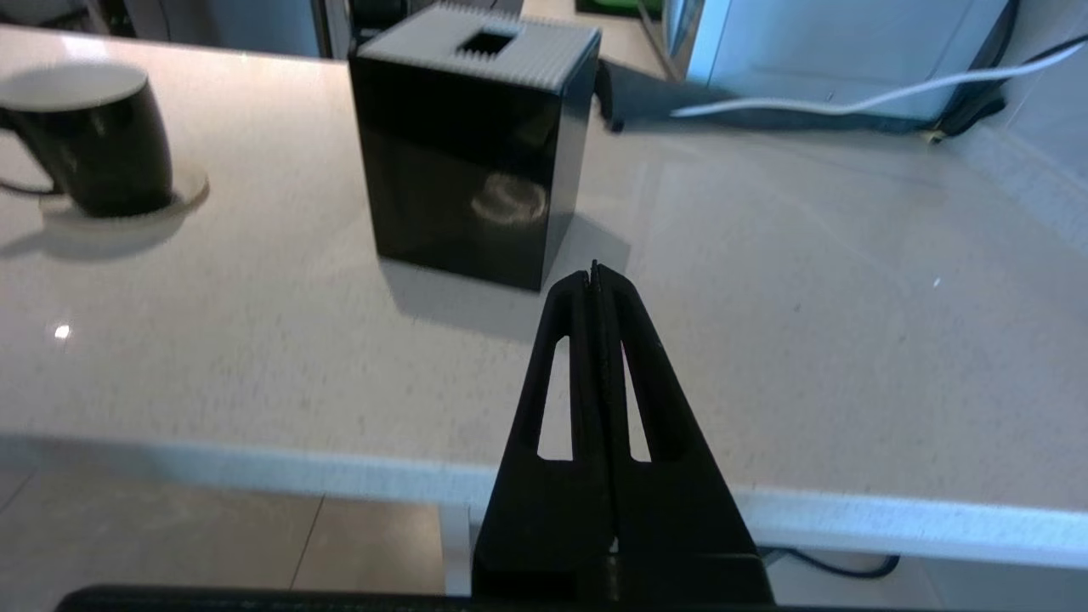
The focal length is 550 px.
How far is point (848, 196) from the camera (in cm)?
54.7
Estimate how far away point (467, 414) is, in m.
0.308
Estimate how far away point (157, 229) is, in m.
0.411
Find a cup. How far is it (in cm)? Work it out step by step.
Position in the image: (94, 140)
Edges: (75, 61), (95, 217)
Span in the image = sqrt((95 - 75)^2 + (217 - 61)^2) = 157 px
Physical span ≈ 11.6 cm
Distance = focal length * physical span / span in the image = 550 * 11.6 / 157 = 40.6 cm
